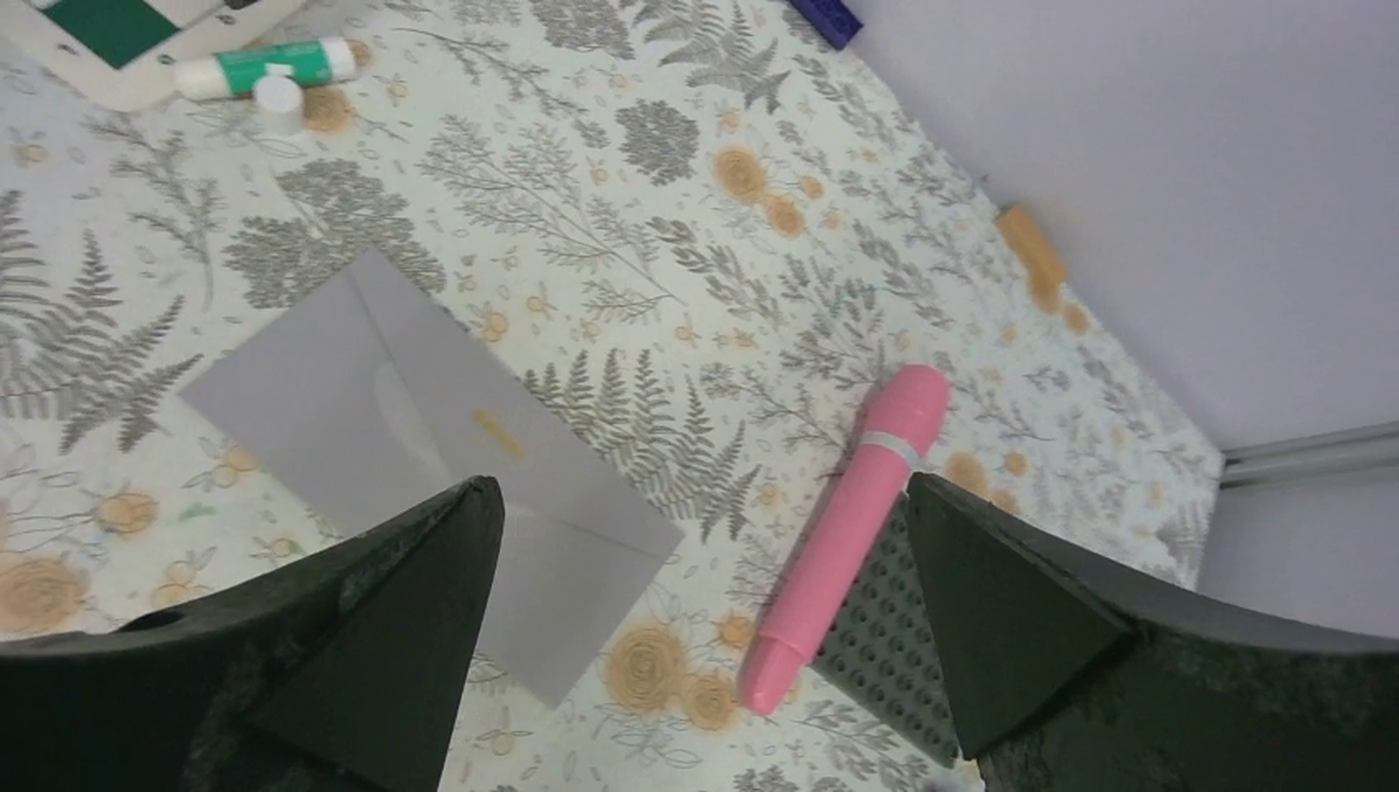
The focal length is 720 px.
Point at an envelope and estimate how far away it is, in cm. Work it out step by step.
Position in the image: (372, 403)
Edge pixels: (276, 321), (620, 619)
Apparent size = √((620 − 276)² + (619 − 321)²) = 455 px
True size ≈ 21.8 cm
Distance = focal length × true size ÷ apparent size = 720 × 21.8 ÷ 455 = 34.5 cm
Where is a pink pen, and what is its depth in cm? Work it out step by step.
Position in the image: (901, 424)
Edge pixels: (746, 703), (933, 369)
Apparent size = √((933 − 746)² + (703 − 369)²) = 383 px
True size ≈ 23.1 cm
Distance = focal length × true size ÷ apparent size = 720 × 23.1 ÷ 383 = 43.4 cm
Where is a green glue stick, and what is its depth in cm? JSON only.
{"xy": [312, 61], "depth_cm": 34.8}
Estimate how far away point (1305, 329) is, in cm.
54.0
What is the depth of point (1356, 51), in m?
0.410
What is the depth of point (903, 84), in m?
0.571
